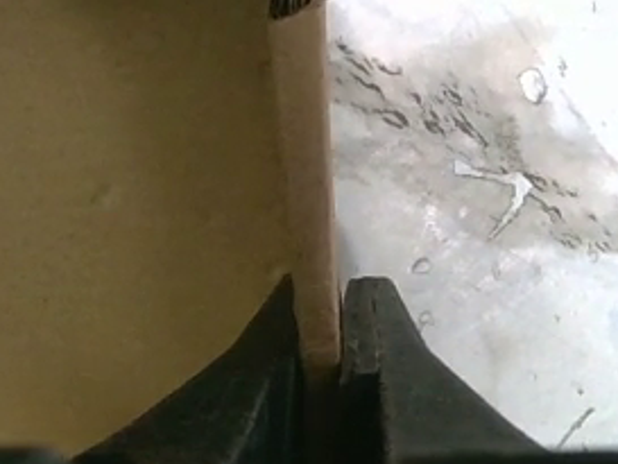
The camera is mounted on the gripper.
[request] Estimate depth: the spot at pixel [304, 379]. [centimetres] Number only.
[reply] 11.0
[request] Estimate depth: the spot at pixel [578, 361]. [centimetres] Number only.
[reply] 17.4
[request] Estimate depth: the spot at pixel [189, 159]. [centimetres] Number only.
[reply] 15.5
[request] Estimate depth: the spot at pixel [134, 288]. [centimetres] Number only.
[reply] 15.9
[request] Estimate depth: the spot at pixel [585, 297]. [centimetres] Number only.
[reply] 17.1
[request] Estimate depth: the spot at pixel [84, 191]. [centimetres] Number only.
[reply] 15.5
